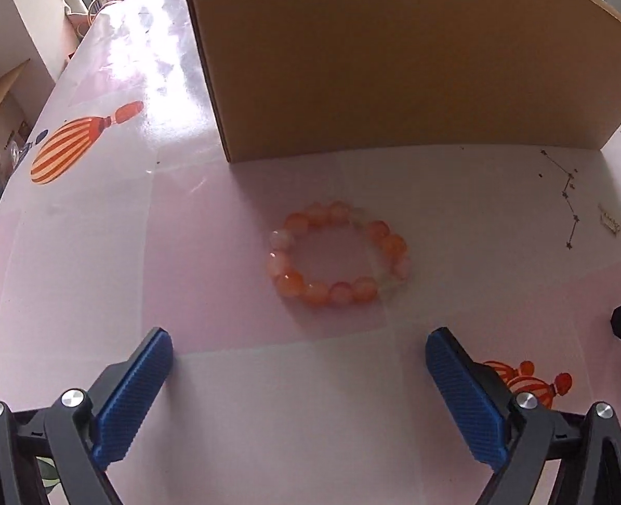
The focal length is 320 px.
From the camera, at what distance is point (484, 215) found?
138mm

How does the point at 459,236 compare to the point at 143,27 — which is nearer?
the point at 459,236

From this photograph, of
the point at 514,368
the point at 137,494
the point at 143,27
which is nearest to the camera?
the point at 137,494

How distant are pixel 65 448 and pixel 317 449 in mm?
79

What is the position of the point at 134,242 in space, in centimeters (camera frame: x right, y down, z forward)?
(-7.9, -0.4, 13.0)

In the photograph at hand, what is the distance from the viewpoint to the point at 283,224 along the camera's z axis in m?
0.134

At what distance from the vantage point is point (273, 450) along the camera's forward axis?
0.095 metres

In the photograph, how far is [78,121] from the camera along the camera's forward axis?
0.171m

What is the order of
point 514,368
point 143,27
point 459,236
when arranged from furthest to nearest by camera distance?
point 143,27
point 459,236
point 514,368

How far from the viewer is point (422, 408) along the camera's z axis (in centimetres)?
10.1

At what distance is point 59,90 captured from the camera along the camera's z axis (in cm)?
19.5

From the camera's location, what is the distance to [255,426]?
98 mm

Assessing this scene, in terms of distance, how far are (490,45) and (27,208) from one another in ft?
0.856

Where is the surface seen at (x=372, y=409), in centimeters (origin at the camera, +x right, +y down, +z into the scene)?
(2.2, 5.5, 10.2)

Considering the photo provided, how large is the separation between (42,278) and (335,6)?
6.96 inches

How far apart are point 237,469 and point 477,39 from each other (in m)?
0.185

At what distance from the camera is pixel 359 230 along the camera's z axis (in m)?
0.133

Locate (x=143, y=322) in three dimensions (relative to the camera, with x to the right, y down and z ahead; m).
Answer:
(-0.067, 0.028, 0.114)

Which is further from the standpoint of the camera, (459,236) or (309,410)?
(459,236)

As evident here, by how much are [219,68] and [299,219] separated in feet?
0.221

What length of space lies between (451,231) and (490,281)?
2.9cm

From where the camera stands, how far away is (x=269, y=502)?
0.086 meters

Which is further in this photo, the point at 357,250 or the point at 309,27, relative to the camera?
the point at 357,250
